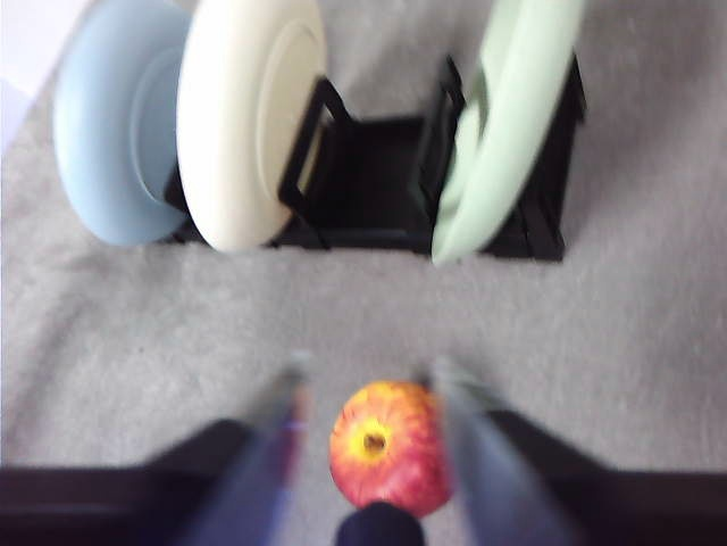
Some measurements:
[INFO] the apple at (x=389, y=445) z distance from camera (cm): 25.8
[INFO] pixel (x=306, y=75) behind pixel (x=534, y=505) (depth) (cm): 28.1
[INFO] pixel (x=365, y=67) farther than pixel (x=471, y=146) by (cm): 11.4
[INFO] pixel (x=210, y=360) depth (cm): 42.0
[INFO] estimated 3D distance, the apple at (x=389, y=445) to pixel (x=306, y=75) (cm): 25.0
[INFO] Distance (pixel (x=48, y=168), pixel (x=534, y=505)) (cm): 78.9
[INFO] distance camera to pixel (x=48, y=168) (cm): 69.3
